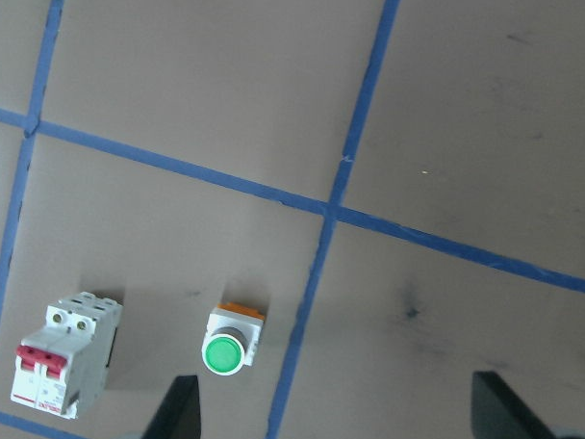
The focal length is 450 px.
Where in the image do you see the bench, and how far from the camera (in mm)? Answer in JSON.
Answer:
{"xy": [448, 106], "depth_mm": 319}

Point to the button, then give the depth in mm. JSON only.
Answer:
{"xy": [231, 343], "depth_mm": 286}

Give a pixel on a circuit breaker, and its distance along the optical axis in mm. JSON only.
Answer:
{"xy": [61, 353], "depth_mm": 285}

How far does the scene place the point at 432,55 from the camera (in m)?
0.316

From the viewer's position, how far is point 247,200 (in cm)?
33.5

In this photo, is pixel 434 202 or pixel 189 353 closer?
pixel 434 202

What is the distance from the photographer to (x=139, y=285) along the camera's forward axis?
13.69 inches

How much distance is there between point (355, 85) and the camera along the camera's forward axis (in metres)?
0.321

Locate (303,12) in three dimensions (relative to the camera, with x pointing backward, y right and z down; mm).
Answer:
(-319, 8, -149)

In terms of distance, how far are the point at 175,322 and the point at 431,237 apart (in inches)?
8.14

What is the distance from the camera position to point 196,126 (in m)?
0.332

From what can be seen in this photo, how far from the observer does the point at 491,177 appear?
32.2 centimetres

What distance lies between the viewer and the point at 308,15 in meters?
0.319

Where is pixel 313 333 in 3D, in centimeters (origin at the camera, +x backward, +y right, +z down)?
(-34.2, 1.6, 8.8)

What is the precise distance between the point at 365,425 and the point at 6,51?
39.6cm

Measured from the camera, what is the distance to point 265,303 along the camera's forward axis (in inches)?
13.47

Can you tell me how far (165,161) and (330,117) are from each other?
12.7cm

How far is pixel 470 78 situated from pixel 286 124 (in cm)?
13.6

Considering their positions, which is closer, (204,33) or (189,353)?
(204,33)
